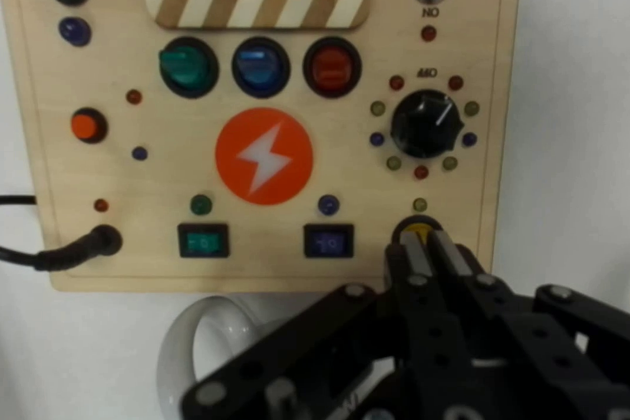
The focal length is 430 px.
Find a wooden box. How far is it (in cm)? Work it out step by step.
Location: (266, 243)
Edges: (27, 146), (502, 146)
Span in pixels = 502 - 27 = 475 px
Physical span ≈ 19.7 cm
Depth = focal length × physical span / span in pixels = 430 × 19.7 / 475 = 17.8 cm
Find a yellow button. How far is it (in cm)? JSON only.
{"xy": [418, 228], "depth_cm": 18.0}
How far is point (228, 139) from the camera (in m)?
0.18
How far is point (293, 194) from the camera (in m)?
0.18
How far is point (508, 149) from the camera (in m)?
0.20
